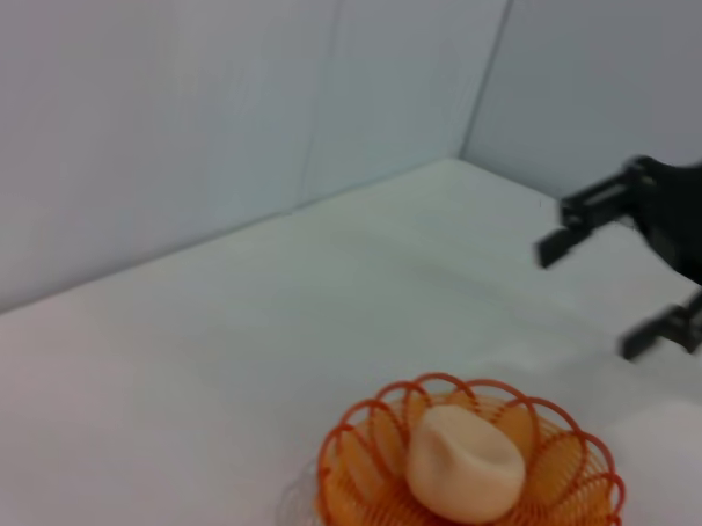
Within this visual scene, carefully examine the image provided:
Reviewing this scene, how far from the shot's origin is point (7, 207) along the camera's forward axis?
0.41 meters

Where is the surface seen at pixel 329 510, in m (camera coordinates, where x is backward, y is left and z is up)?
(-0.305, 0.009, -0.107)

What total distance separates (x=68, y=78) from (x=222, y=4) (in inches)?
4.86

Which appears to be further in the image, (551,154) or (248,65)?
(551,154)

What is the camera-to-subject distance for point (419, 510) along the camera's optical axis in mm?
353

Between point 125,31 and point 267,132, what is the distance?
17.4 centimetres

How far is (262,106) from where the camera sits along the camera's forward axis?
563 millimetres

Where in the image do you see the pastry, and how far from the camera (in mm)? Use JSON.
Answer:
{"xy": [465, 461], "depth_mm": 331}

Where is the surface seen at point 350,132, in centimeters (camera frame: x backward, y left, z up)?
(-69.3, 0.1, 12.8)

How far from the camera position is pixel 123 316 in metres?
0.46

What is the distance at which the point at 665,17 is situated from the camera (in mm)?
787

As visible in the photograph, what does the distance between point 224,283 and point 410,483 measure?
236 millimetres

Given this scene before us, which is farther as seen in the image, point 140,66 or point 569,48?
point 569,48

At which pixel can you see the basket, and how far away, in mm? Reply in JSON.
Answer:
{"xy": [352, 452], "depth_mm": 341}

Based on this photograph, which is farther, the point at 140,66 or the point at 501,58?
the point at 501,58

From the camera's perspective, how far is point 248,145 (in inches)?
22.45

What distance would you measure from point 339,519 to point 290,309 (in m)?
0.22

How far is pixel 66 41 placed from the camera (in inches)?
15.56

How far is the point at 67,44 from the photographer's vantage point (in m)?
0.40
